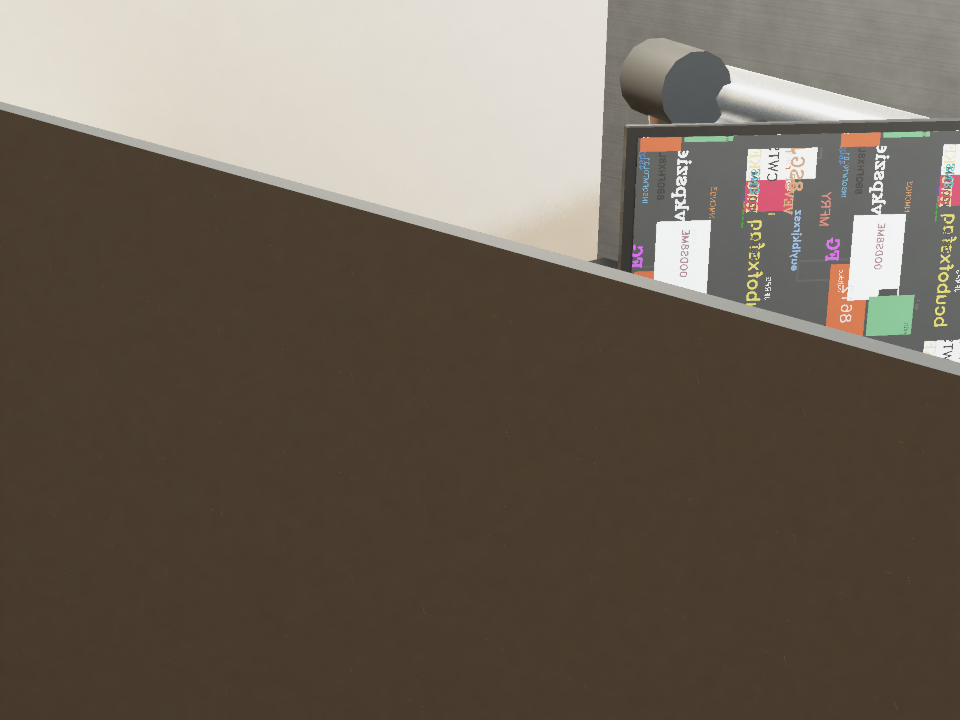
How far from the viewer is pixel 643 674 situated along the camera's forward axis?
1.26m

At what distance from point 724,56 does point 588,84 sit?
3.16 meters

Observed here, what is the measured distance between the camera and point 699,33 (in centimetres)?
257.0

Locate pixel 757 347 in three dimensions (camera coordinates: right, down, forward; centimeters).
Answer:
(16.3, -0.7, 113.5)

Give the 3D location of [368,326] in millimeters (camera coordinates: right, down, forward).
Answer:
(-80, -24, 1386)

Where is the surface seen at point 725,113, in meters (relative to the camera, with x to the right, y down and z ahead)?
(0.234, -0.235, 1.844)

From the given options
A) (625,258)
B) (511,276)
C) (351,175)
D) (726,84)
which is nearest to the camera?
(511,276)

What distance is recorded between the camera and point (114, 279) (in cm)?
161.0

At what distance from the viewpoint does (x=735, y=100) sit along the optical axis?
1838 mm

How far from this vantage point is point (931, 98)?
2338 millimetres

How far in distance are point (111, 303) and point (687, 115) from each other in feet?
1.89

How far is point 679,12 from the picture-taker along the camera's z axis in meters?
2.59

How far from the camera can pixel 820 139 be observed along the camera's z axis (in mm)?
1514

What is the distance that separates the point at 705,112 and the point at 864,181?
330 millimetres

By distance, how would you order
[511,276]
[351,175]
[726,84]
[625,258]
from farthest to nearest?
[351,175] > [726,84] > [625,258] > [511,276]

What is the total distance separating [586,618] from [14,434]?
71.3cm

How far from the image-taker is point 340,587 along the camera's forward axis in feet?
4.84

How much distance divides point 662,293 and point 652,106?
68.9 centimetres

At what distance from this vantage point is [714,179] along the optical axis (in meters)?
1.51

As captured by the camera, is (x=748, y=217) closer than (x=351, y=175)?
Yes

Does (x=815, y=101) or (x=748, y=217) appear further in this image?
(x=815, y=101)

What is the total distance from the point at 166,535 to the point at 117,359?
0.507ft

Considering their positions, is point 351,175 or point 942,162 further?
point 351,175
